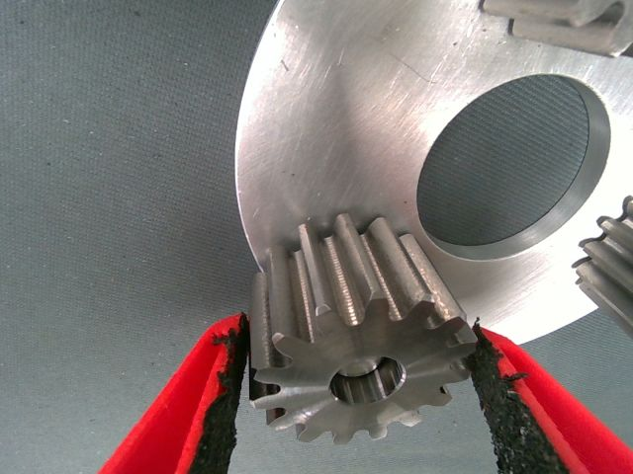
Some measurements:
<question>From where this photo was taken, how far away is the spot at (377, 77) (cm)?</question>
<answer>8cm</answer>
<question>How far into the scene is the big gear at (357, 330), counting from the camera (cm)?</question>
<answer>7cm</answer>
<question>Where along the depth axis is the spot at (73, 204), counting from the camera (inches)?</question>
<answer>4in</answer>
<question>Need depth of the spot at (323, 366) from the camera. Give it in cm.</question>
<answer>8cm</answer>
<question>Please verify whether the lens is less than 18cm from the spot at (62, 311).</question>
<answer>yes</answer>
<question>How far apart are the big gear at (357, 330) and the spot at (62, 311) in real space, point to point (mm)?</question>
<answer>92mm</answer>
